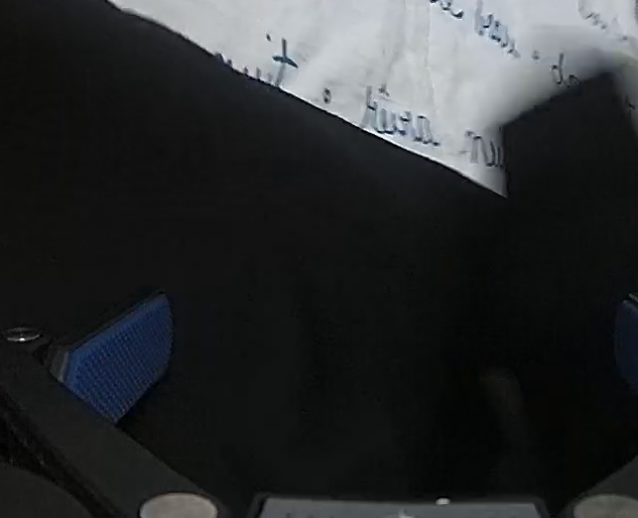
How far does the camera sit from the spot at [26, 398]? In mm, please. 85 millimeters
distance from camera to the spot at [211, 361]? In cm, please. 17.6 centimeters
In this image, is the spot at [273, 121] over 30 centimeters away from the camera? no
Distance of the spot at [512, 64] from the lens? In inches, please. 13.2 inches
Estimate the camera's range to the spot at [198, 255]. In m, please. 0.182 meters
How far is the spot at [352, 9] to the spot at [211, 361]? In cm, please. 14.4 centimeters
